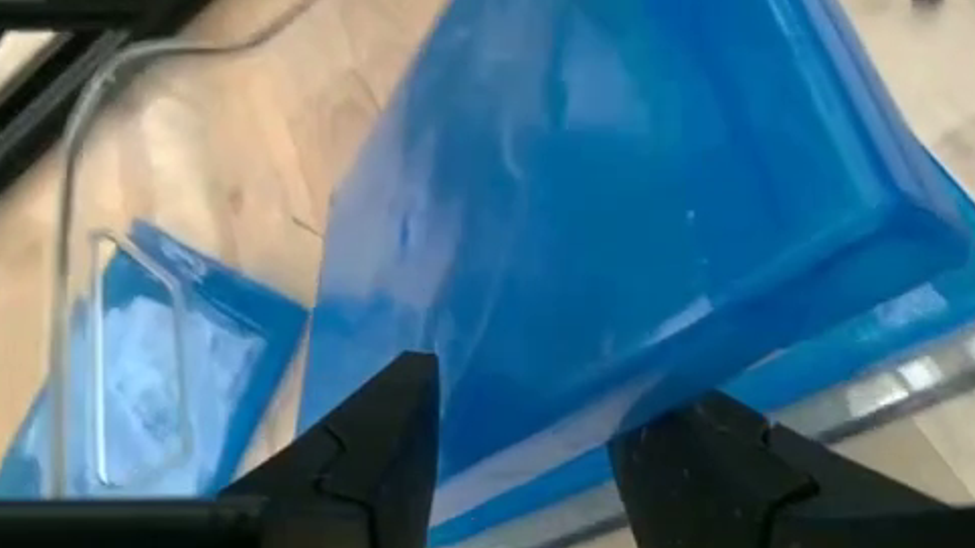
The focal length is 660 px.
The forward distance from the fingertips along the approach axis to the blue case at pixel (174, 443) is 4.8 inches.
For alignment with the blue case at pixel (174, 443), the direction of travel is left.
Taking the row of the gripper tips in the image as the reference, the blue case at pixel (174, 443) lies below it.
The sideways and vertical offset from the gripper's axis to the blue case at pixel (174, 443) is 4.9 inches to the left and 4.2 inches down.
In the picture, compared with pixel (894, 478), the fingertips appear higher.
